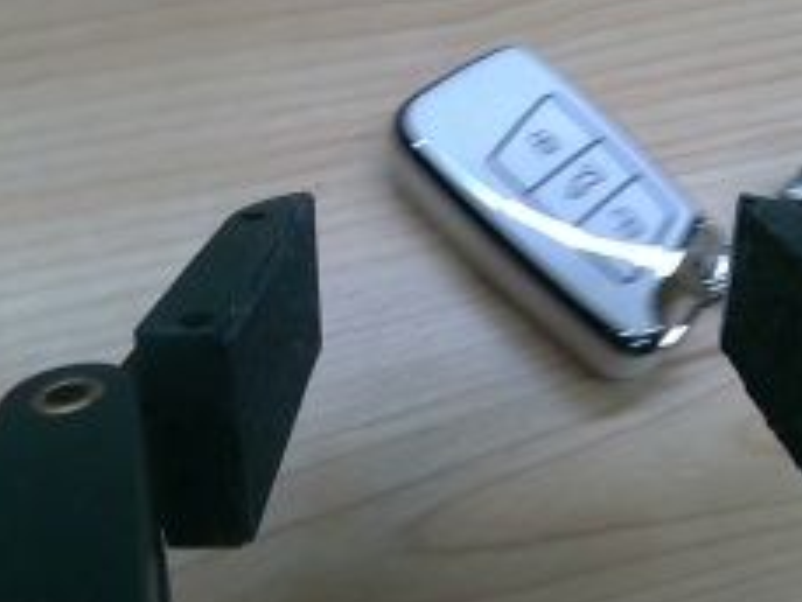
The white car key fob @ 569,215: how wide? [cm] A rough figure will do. approximately 4cm
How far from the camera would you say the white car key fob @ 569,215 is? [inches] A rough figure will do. approximately 5in
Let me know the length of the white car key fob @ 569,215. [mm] approximately 65mm
